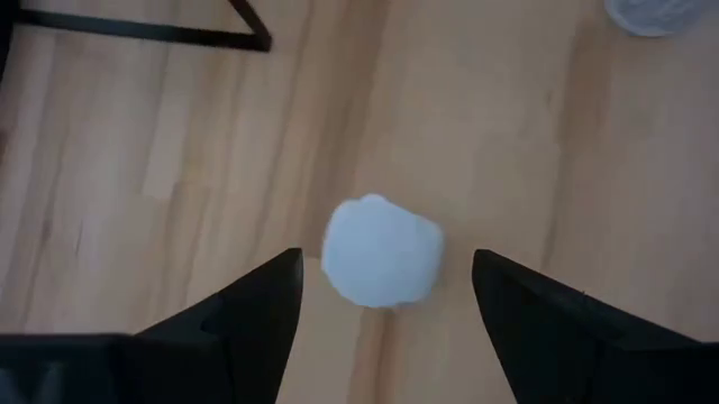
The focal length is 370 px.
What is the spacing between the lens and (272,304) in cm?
7.7

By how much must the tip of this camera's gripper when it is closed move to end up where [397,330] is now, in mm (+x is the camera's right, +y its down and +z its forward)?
(10, 53, 101)

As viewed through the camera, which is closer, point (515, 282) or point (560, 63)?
point (515, 282)

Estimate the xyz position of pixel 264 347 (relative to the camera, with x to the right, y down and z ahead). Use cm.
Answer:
(-2.0, 2.9, 7.4)

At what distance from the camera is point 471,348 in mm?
204

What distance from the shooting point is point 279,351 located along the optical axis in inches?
3.28

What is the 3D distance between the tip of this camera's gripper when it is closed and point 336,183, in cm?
12.0

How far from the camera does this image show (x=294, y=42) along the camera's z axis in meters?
0.233

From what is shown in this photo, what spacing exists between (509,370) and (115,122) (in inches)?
10.96

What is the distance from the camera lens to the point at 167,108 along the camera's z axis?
243 mm

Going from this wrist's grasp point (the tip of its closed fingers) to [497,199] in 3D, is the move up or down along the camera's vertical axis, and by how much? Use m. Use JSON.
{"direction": "up", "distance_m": 0.023}

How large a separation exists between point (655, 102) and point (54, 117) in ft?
1.264

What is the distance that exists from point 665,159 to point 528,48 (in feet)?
0.316

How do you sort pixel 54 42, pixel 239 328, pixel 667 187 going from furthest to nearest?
pixel 54 42 → pixel 667 187 → pixel 239 328

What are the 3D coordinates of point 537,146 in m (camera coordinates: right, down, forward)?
(0.100, -0.034, 0.206)

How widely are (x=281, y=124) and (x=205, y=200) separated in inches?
2.75

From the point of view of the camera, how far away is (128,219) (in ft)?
0.791

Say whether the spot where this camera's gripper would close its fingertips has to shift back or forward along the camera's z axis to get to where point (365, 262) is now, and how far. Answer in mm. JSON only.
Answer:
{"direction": "forward", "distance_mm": 25}

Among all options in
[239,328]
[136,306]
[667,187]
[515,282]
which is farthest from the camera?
[136,306]

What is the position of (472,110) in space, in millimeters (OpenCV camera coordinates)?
(65, -56, 213)

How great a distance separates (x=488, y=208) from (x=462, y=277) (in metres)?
0.042

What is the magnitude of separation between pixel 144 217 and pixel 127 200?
0.017 metres

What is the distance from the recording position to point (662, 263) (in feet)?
0.632

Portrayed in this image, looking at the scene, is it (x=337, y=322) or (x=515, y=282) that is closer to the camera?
(x=515, y=282)

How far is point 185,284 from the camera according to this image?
232 millimetres

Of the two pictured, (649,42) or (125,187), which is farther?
(125,187)

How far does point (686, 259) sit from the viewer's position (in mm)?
191
